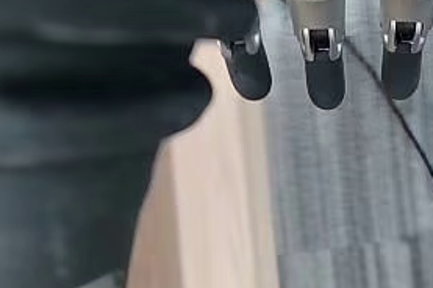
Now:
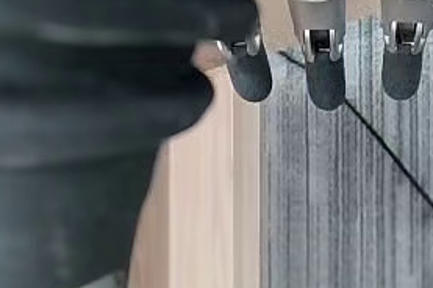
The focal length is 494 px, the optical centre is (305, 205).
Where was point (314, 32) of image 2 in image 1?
on the gripper
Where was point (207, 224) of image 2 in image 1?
[215, 174]
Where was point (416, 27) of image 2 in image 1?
on the gripper
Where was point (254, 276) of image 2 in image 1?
[267, 226]
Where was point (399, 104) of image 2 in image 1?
hidden
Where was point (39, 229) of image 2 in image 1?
on the gripper
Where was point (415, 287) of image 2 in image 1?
out of view
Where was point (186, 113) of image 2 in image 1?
on the gripper
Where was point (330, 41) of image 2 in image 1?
on the gripper
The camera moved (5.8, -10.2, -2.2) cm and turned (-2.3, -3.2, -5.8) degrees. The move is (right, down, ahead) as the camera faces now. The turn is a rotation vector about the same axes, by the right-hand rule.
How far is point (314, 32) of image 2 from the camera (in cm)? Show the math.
Match in image 1: it moves with the camera, so can't triangulate
Estimated depth ≈ 16.6 cm
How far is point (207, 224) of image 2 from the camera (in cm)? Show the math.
Match in image 1: (215, 174)
Lens distortion: small
Without the rotation = (215, 174) rotated by (2.3, 3.2, 5.8) degrees = (247, 147)
Disparity in y = 147 - 224 = -77 px
Pixels from centre = 147 - 205 = -58 px
Depth = (focal length * move down - pixels from centre * move ahead) / disparity = (494 * (-10.2) - (-58) * (-2.2)) / (-77) = (-5038.8 - 127.6) / (-77) = -5166.4 / (-77) = 67.1 cm
